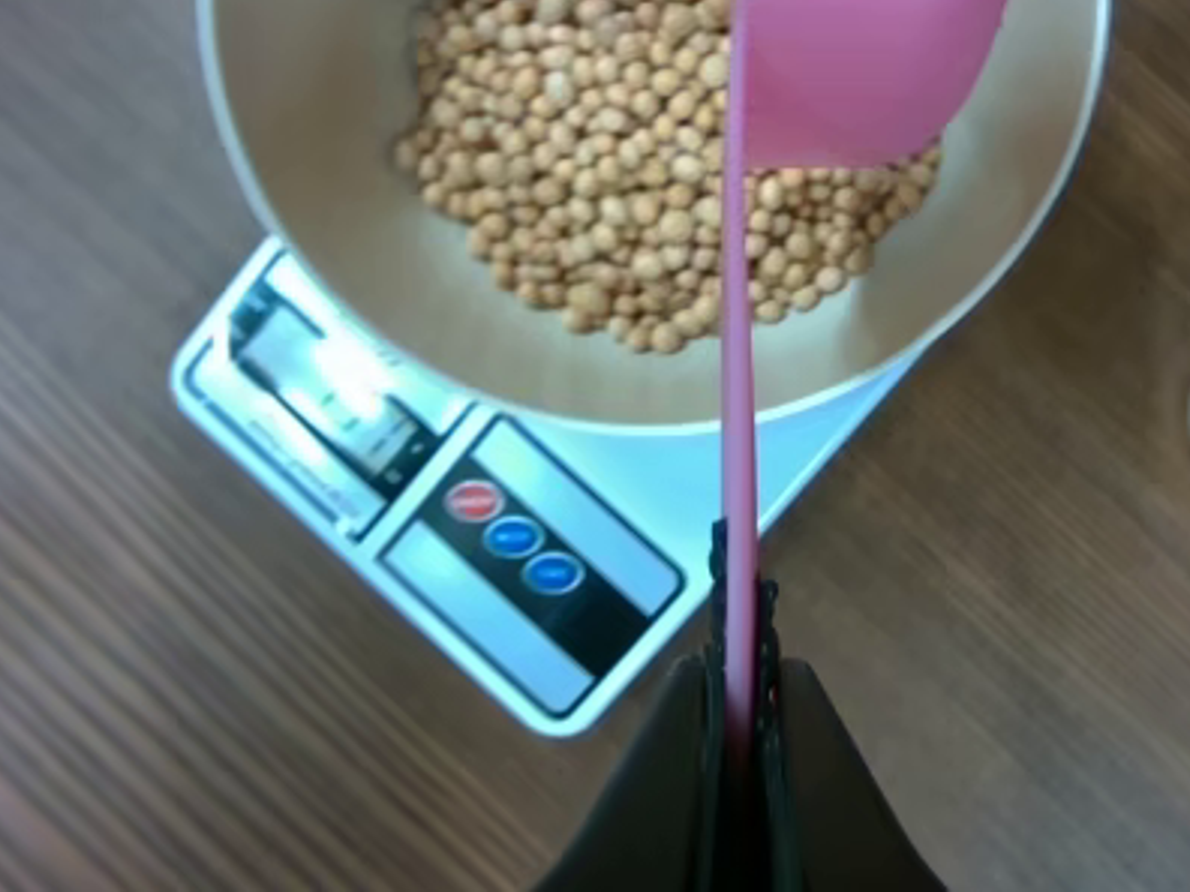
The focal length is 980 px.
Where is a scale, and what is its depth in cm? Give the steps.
Location: (518, 521)
Edge pixels: (254, 253), (676, 628)
Size in pixels = √((676 - 254)² + (628 - 253)²) = 565 px
Actual size ≈ 15.1 cm
Distance from the camera = focal length · actual size / size in pixels = 980 · 15.1 / 565 = 26.2 cm
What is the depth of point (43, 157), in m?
0.282
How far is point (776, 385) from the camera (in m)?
0.202
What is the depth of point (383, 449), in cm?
26.0
